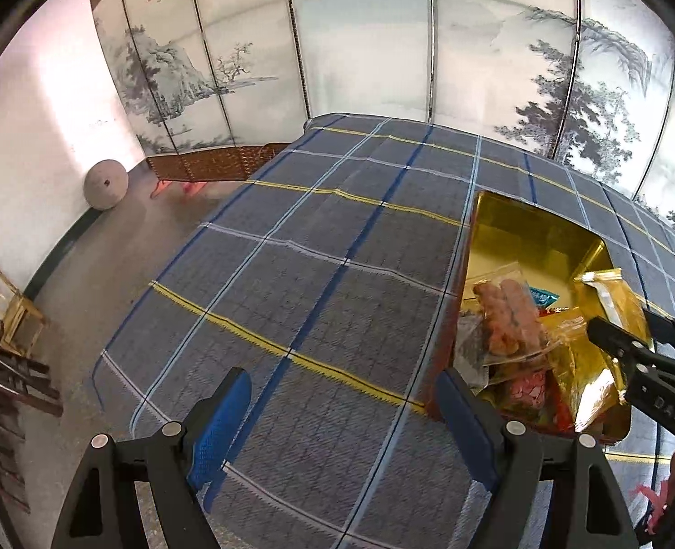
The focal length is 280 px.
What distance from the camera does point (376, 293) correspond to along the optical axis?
25.1 cm

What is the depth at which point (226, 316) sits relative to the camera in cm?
25.1

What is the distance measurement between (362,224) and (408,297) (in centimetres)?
11.1

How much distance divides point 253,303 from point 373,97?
0.986m

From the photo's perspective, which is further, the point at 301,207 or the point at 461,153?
the point at 461,153

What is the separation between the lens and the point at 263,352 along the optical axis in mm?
224

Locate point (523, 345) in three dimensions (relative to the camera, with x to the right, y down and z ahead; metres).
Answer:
(0.116, 0.042, 0.143)

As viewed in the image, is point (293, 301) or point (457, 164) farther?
point (457, 164)

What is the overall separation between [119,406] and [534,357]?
0.352 metres

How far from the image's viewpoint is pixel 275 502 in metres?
0.141

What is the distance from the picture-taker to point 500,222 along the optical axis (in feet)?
0.924

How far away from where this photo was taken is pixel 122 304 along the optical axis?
1160 mm

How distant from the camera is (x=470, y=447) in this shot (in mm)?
66

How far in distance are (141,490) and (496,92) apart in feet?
3.997

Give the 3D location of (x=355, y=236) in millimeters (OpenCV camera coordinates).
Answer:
(20, -42, 305)

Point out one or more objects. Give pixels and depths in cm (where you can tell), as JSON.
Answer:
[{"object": "floor", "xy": [93, 259]}, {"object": "yellow packet", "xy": [613, 301]}, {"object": "tin", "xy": [525, 223], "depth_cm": 26.7}, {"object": "clear bag", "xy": [503, 320]}]

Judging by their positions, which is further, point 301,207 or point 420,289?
point 301,207

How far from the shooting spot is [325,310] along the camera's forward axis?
24.6cm
